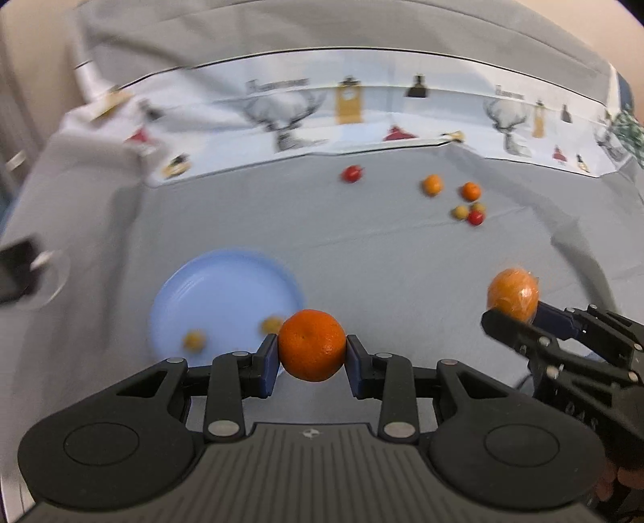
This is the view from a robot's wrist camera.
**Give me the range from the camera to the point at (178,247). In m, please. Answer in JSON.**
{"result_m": 0.429}

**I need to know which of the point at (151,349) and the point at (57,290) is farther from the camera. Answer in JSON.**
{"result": "point at (151,349)"}

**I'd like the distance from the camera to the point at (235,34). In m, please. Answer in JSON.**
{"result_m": 0.436}

